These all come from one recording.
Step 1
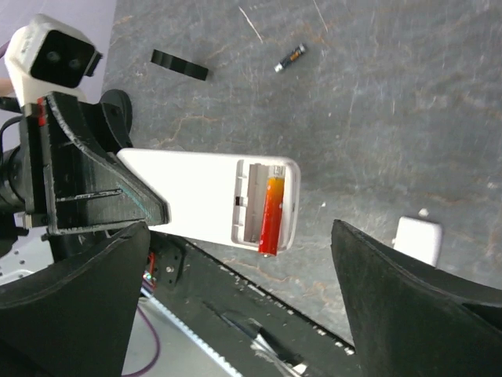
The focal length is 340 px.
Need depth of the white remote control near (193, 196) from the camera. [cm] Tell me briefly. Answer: Roughly 20.9 centimetres.
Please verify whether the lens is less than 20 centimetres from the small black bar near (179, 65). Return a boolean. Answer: False
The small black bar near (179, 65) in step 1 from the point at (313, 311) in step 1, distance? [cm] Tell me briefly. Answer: roughly 34.5 centimetres
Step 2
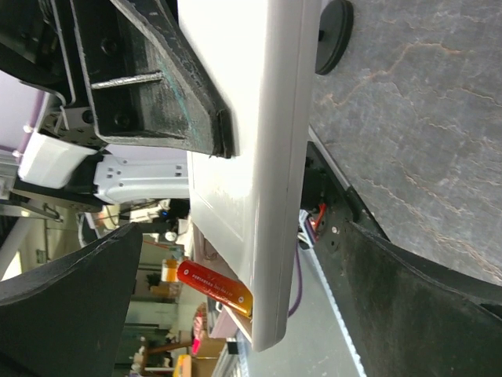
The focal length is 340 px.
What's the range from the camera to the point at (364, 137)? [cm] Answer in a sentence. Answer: Its depth is about 43.2 centimetres.
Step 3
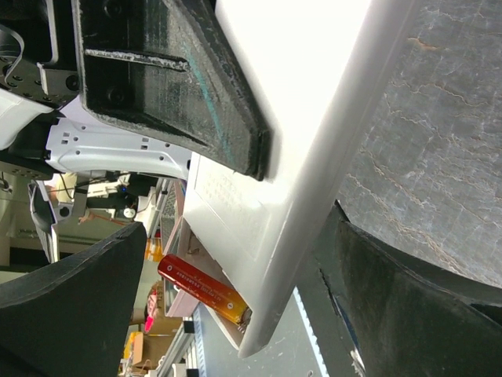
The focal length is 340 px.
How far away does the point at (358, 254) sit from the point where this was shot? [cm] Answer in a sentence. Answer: I'd say 11.6 centimetres.
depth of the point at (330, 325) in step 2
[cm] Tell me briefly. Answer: 43.8 centimetres, roughly.
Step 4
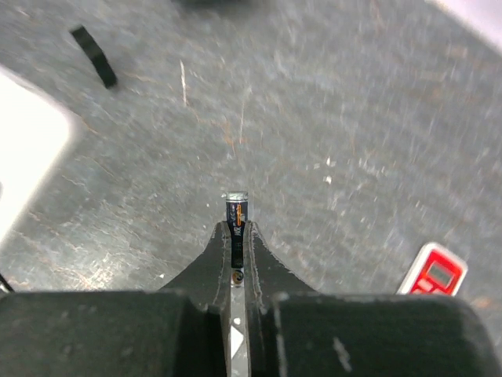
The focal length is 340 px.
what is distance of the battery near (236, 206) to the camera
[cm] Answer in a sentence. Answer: I'd say 14.3 centimetres.
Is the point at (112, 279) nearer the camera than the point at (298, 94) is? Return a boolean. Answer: True
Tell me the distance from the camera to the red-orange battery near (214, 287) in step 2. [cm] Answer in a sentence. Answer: It's about 13.5 centimetres away.
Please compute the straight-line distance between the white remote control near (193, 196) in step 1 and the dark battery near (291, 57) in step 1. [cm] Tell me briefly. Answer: Roughly 25.4 centimetres in a straight line.
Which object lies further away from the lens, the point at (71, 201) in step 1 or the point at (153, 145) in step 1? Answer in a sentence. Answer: The point at (153, 145) in step 1 is farther.
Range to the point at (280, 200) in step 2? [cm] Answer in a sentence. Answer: That's 9.3 centimetres.
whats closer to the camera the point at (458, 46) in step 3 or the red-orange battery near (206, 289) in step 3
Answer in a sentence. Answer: The red-orange battery near (206, 289) in step 3 is closest.
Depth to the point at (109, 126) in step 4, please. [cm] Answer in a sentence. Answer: It's about 42.8 centimetres away.
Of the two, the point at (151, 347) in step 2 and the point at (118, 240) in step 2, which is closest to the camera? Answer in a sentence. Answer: The point at (118, 240) in step 2 is the nearer one.
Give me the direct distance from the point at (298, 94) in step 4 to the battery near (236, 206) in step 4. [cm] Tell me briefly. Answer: 36.0 centimetres
